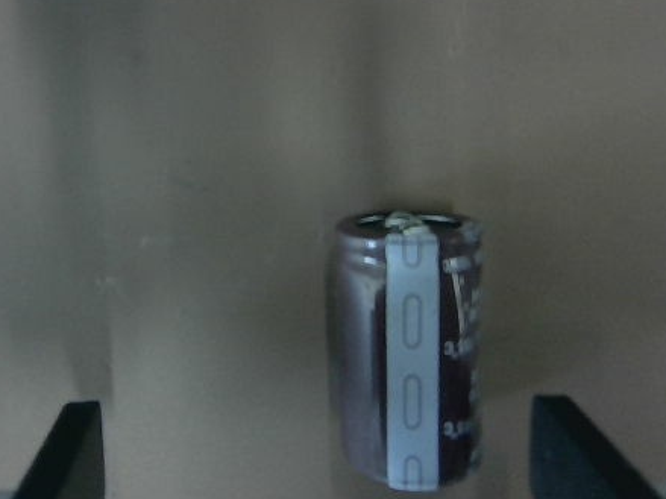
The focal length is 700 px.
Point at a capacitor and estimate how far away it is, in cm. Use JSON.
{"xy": [405, 267], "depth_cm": 14.0}
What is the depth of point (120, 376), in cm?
16.4
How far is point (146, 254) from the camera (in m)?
0.16
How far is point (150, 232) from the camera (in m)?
0.16
